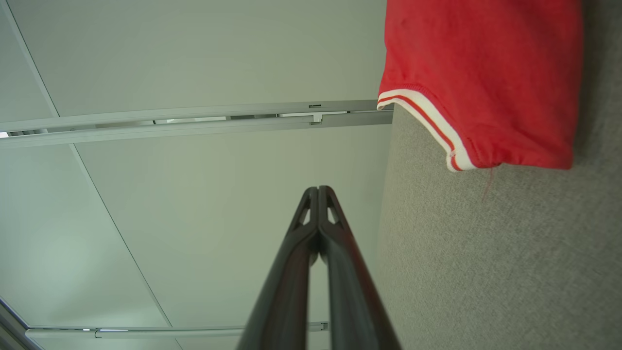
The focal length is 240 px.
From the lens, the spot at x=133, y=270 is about 0.652 meters away.
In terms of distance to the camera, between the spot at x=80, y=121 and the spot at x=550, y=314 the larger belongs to the spot at x=80, y=121.
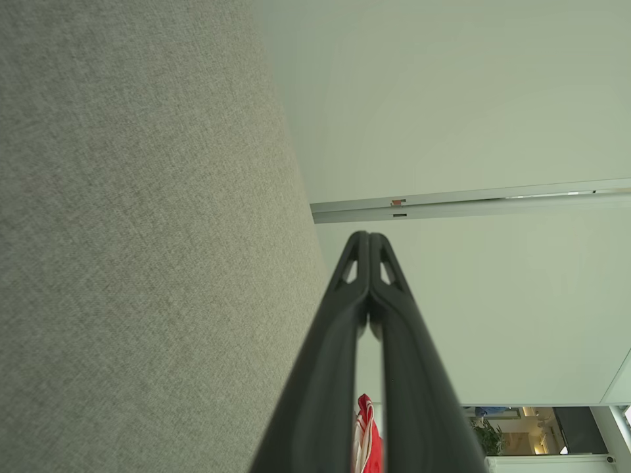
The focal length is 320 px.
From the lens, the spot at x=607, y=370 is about 0.989 meters away.
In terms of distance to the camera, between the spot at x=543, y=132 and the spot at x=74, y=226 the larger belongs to the spot at x=543, y=132.
